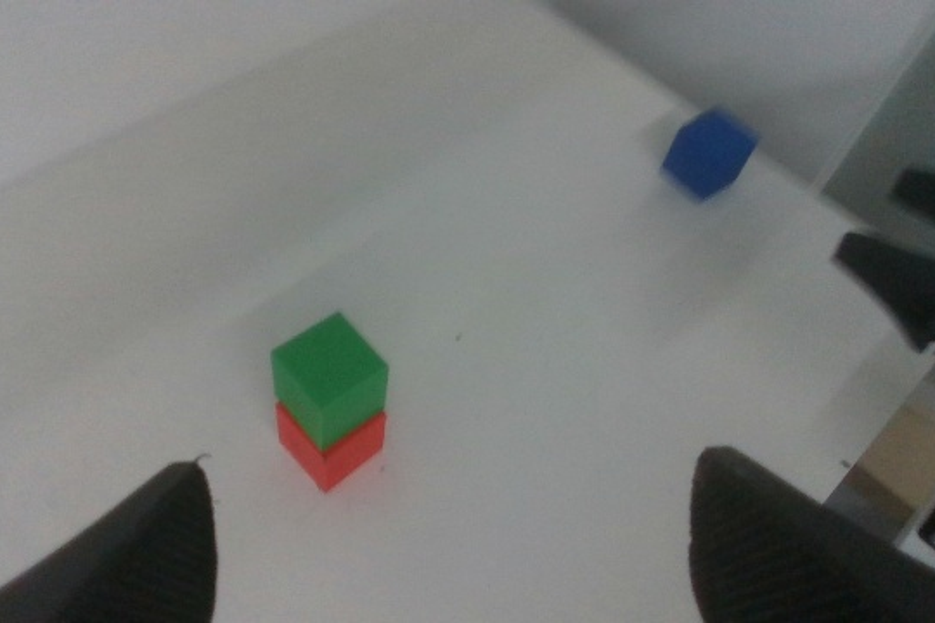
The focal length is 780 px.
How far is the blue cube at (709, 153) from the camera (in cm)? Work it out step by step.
Physical span ~ 6.7 cm
Endpoints: (683, 127), (735, 179)
Span in pixels = sqrt((735 - 683)**2 + (179 - 127)**2) = 74 px
Depth = focal length * physical span / span in pixels = 780 * 6.7 / 74 = 70.6 cm
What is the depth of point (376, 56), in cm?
79.7
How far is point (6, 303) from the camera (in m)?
0.594
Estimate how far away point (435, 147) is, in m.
0.723
